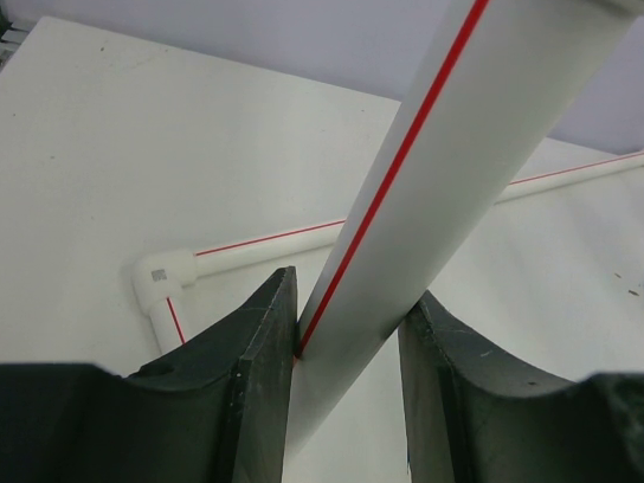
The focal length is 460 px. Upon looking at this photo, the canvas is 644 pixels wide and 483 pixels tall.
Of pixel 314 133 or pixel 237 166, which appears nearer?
pixel 237 166

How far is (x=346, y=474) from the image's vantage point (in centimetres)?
34.9

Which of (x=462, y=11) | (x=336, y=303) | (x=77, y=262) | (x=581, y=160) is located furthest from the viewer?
(x=581, y=160)

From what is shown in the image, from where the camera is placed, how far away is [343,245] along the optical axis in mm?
104

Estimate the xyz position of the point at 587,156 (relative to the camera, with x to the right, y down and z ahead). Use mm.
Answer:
(456, -145, 763)

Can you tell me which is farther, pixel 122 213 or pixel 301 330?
pixel 122 213

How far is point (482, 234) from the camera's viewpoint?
561 millimetres

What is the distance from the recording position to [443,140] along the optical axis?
2.93 inches

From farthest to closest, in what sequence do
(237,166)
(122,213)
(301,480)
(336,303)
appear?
(237,166), (122,213), (301,480), (336,303)

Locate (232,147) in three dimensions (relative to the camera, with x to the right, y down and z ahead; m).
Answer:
(-0.102, -0.108, 0.533)

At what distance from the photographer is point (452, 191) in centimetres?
8.0

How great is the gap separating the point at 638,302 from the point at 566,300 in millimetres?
119

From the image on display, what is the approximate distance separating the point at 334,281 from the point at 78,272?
0.345 m

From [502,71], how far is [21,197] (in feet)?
1.508

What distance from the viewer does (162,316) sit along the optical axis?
37.3 centimetres

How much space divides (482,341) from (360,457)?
0.305m

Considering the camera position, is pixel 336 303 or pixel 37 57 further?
pixel 37 57

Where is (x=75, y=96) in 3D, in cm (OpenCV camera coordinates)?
(-27.2, -16.0, 51.3)

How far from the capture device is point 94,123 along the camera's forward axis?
1.626ft

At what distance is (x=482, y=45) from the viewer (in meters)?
0.063

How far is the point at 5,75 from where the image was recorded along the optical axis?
0.505m

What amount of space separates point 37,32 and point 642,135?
0.952m

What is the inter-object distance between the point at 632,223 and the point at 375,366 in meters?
0.517
